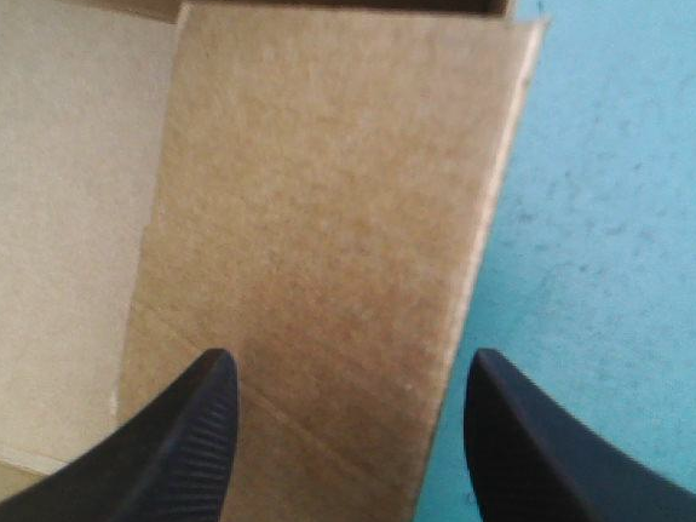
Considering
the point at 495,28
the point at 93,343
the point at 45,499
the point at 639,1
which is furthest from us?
the point at 93,343

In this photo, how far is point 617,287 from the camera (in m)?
0.206

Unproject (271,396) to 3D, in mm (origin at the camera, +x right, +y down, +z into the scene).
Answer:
(-17, 30, 135)

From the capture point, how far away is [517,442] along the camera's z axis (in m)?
0.092

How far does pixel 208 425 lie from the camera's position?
0.333 feet

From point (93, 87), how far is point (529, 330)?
0.584 ft

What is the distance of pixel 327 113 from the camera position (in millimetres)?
123

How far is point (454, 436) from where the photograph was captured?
219 millimetres

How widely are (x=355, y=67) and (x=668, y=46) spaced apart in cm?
13.1

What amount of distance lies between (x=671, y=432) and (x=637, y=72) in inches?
4.82

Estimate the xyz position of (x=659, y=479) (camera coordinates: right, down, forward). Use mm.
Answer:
(39, 27, 78)

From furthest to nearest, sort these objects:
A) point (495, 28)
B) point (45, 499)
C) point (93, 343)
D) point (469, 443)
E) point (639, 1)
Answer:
point (93, 343) > point (639, 1) > point (469, 443) > point (495, 28) > point (45, 499)

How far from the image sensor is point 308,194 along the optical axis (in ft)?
0.418

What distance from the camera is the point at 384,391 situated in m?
0.113

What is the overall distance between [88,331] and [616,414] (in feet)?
0.634

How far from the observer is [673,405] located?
0.210 metres

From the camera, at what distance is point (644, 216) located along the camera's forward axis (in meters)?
0.202

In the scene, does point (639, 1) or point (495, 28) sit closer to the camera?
point (495, 28)

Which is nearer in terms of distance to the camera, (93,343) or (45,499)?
(45,499)

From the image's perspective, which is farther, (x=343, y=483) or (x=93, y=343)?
(x=93, y=343)

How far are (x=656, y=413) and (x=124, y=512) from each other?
0.640 feet

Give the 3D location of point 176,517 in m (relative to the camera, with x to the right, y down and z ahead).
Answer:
(-0.024, 0.036, 0.086)

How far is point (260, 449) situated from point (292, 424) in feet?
0.043
